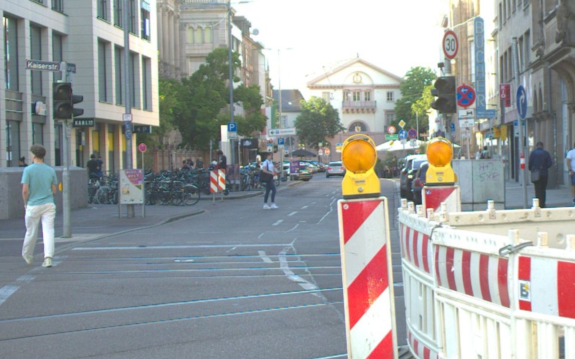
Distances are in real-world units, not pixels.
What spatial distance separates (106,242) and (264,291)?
10279 mm

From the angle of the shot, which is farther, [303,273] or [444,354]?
[303,273]

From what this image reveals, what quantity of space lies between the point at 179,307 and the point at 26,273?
5.49 m

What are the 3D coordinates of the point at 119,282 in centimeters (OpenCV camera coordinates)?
(-197, 120, 1896)

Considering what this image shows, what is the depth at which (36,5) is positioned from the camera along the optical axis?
7313cm

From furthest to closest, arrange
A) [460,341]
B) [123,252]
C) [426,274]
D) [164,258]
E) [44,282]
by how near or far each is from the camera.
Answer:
1. [123,252]
2. [164,258]
3. [44,282]
4. [426,274]
5. [460,341]

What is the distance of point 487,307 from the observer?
8.58 m

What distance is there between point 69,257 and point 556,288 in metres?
17.4

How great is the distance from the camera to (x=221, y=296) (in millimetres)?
16988

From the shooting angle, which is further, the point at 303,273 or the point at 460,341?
the point at 303,273

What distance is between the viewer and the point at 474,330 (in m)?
8.95

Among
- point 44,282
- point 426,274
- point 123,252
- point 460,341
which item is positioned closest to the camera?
point 460,341

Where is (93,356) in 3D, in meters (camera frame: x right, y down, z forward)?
(-1.45, 1.32, 12.07)

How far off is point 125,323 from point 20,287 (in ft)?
14.5

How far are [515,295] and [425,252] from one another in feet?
9.64

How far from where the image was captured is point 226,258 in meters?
23.2

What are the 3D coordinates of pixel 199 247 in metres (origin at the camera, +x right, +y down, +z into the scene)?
(-1.42, 1.09, 26.10)

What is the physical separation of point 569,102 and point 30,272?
41.4 meters

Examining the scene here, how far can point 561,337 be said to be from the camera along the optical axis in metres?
7.25

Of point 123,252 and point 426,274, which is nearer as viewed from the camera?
point 426,274

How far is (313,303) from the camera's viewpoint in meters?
15.9

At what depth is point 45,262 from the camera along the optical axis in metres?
23.3

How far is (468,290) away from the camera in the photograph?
9002mm
